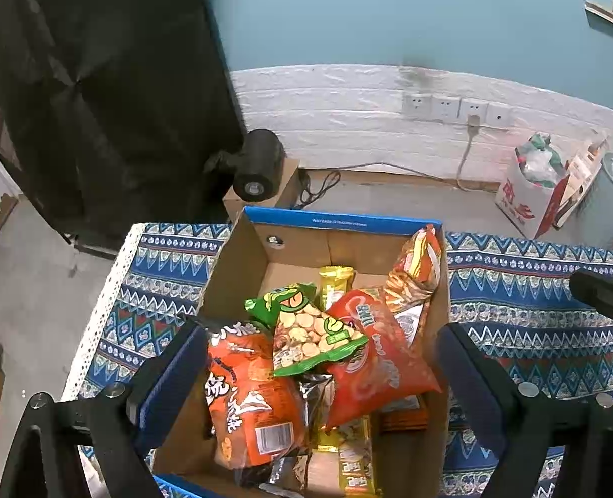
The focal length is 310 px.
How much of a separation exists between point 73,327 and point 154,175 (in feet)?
2.397

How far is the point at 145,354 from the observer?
0.373 m

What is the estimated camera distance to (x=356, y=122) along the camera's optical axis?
2.822 ft

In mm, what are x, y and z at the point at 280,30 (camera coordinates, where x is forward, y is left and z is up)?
(664, 77, 575)

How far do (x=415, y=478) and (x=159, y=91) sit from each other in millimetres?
763

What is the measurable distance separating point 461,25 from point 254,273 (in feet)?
2.445

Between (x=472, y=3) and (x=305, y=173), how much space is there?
30.67 inches

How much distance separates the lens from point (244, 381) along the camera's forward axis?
22.6cm

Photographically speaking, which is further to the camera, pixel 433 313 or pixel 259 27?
pixel 259 27

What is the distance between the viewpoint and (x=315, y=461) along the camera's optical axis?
0.272m

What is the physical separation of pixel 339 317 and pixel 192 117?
25.00 inches

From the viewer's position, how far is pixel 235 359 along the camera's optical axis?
236 millimetres

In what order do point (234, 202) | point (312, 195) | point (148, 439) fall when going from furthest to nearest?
point (312, 195) → point (234, 202) → point (148, 439)

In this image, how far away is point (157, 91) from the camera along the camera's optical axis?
534 mm

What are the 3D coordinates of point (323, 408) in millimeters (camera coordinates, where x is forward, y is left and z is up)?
(270, -15, -155)

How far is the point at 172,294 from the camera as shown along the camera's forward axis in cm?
42.8

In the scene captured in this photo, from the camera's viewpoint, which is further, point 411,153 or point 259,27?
point 411,153

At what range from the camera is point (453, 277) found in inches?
14.45

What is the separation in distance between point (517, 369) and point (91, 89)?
75.2 cm

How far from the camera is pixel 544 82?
56.7 cm

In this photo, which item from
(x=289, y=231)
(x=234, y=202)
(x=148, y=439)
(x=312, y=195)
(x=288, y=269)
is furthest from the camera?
(x=312, y=195)

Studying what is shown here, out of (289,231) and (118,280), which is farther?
(118,280)

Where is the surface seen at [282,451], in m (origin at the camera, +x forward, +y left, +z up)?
(0.200, 0.020, -0.156)
